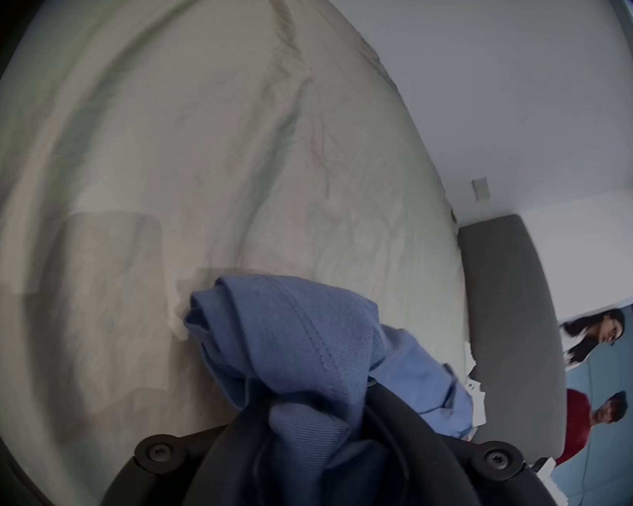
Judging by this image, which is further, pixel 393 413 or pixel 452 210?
pixel 452 210

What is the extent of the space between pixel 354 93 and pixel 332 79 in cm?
7.6

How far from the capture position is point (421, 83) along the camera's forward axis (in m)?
0.845

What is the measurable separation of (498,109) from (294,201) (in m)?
1.380

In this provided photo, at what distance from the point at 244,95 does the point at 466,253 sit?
149.1 centimetres

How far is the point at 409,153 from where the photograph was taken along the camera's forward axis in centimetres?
52.6

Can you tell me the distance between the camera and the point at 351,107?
27.3 centimetres

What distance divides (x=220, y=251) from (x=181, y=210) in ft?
0.084

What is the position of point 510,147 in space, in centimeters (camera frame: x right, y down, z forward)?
(111.1, -65.5, 86.8)

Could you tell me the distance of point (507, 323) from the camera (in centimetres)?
78.0

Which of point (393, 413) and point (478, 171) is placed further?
point (478, 171)

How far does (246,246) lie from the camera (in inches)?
4.16

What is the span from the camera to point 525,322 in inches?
27.96

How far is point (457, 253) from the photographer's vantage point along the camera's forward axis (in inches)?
39.81

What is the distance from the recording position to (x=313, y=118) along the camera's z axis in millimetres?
182

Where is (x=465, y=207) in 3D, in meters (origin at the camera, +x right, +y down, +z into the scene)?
(1.021, -0.333, 1.293)

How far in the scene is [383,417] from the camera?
0.189 feet

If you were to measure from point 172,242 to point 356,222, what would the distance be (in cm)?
15.1

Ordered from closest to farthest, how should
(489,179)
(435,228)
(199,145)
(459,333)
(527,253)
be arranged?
(199,145) < (435,228) < (459,333) < (527,253) < (489,179)

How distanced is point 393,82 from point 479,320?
1308 mm

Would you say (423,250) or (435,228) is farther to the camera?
(435,228)

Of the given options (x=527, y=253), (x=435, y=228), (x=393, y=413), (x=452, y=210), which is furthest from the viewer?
(x=452, y=210)

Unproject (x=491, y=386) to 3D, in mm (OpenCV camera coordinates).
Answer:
(774, 586, 654)
